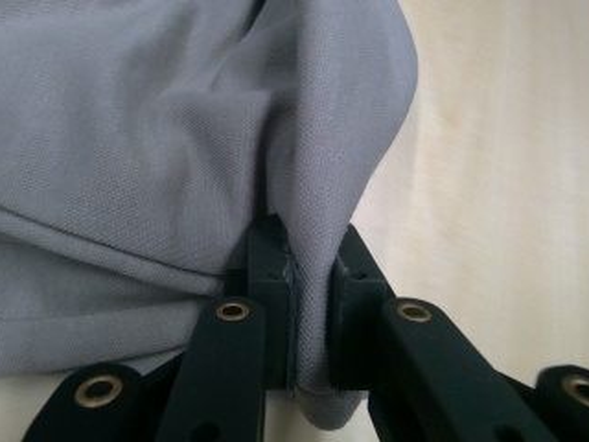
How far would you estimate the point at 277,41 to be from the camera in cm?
11.1

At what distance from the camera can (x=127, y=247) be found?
0.282 feet

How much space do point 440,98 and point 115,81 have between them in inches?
4.37

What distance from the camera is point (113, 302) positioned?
0.277 ft

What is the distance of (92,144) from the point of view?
92 millimetres

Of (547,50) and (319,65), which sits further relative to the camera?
(547,50)

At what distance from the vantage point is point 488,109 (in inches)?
5.99

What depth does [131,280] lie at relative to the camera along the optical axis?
3.40 inches

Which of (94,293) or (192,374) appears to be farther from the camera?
(94,293)

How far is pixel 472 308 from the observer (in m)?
0.125

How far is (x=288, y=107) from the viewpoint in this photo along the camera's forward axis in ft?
0.321

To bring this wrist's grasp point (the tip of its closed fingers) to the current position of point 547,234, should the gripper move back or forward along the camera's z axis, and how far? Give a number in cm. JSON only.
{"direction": "forward", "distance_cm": 2.7}

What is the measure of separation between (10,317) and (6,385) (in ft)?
0.044

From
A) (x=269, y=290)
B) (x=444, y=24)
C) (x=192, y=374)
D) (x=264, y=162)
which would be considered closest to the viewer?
(x=192, y=374)

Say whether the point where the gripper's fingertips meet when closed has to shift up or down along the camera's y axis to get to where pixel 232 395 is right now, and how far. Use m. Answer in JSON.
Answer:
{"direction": "down", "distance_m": 0.017}

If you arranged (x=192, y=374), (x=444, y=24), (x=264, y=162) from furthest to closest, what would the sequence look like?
(x=444, y=24) > (x=264, y=162) > (x=192, y=374)

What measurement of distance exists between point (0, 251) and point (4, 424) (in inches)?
1.38

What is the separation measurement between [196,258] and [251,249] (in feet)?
0.045

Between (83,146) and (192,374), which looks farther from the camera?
(83,146)

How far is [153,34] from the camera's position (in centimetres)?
11.2

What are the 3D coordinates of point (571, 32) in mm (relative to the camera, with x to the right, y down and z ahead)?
(115, -79, 175)

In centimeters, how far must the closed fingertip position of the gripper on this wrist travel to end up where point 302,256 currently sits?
2.6

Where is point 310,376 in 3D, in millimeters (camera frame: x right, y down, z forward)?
(3, 32, 82)

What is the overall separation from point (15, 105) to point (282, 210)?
0.070 metres

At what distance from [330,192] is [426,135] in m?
0.068

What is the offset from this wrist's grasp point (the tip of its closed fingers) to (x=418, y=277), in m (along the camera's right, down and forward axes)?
(0.036, 0.011, 0.012)

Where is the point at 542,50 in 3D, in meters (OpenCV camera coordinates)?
(0.099, -0.069, 0.168)
